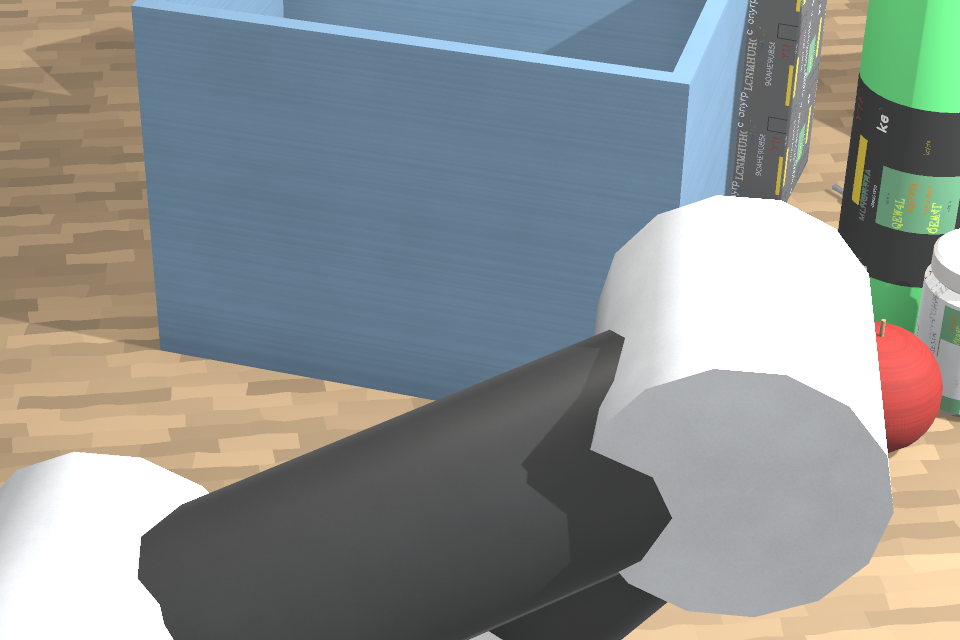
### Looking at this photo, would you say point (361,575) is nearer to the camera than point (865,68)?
Yes.

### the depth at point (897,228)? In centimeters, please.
115.6

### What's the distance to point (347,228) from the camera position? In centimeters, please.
109.3

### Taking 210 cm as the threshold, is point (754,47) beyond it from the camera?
No.

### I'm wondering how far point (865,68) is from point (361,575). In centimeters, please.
58.0

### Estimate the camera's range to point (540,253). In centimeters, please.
106.6

